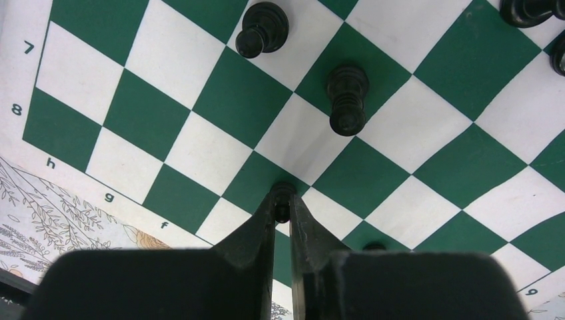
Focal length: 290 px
Question: Length of the straight line joining the surface at (114, 215) and the black pawn located at (263, 30)?
(a) 15.1 cm
(b) 31.3 cm
Answer: (a) 15.1 cm

Question: The surface at (494, 225) is how far from the camera?
(a) 4.9 cm
(b) 8.8 cm
(c) 15.7 cm
(d) 2.8 cm
Answer: (c) 15.7 cm

Question: Which is nearer in depth, the surface at (502, 130) or the black pawn located at (263, 30)?
(a) the black pawn located at (263, 30)
(b) the surface at (502, 130)
Answer: (a) the black pawn located at (263, 30)

Question: Let me know the depth of the surface at (114, 215).
(a) 39.0 cm
(b) 18.3 cm
Answer: (b) 18.3 cm

Question: How far off is the surface at (22, 203) from whoever took this picture?
(a) 184.4 cm
(b) 86.1 cm
(c) 40.2 cm
(d) 18.8 cm
Answer: (d) 18.8 cm

